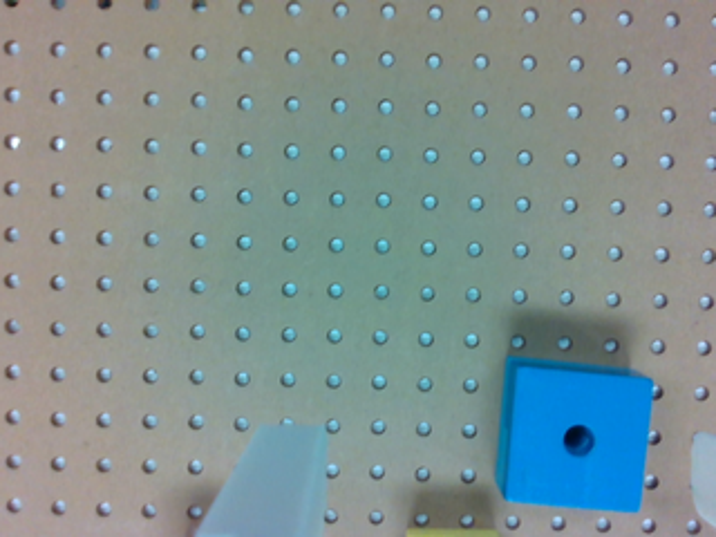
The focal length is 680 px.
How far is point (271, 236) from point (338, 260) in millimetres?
39

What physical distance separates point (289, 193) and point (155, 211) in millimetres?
73

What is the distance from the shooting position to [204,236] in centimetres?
37.2

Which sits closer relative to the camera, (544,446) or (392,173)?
(544,446)

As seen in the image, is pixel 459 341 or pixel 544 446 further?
pixel 459 341

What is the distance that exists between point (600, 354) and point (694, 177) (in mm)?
107

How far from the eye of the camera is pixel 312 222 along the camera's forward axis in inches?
14.63

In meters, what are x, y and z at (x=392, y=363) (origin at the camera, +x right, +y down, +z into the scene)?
(0.018, 0.053, 0.375)

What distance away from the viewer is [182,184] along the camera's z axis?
37.1 centimetres

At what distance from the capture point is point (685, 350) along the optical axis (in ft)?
1.23

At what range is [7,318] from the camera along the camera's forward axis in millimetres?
374

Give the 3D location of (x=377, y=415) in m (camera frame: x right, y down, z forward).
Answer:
(0.010, 0.081, 0.376)

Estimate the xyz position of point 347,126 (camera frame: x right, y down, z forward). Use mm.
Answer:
(-6, -76, 370)

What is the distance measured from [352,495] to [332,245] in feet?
0.45

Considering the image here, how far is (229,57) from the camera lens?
369 millimetres

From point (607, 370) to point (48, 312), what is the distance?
11.79 inches

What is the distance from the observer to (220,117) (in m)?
0.37

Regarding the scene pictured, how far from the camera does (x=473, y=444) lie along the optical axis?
0.38 metres

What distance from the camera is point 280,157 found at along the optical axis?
370mm
